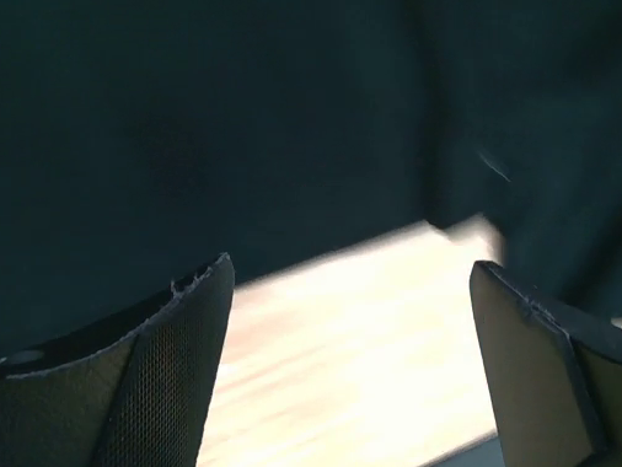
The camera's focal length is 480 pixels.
Input: how far ahead along the gripper direction is the black cloth at (304,80)
Output: Estimated 5.3 inches.
Input: Does the ray from the fingers go within 1 inch of the black cloth at (304,80)? Reply YES or NO.
Output: NO
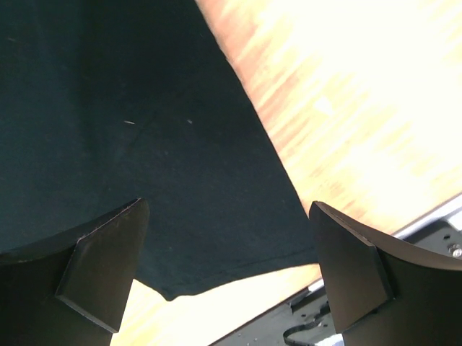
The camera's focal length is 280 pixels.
Input: how far ahead along the gripper direction is the black cloth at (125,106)
Output: Estimated 3.1 inches.
Input: Does the ray from the fingers go within 2 inches of the black cloth? Reply YES or NO.
Output: NO
